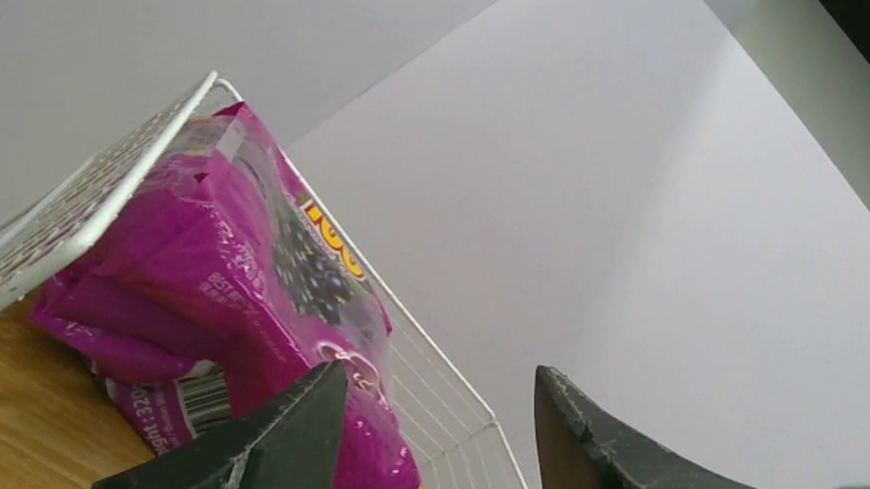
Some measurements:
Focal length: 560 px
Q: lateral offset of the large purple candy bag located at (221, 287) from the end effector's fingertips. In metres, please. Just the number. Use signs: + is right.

-0.057

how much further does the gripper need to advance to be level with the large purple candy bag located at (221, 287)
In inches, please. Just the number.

0.7

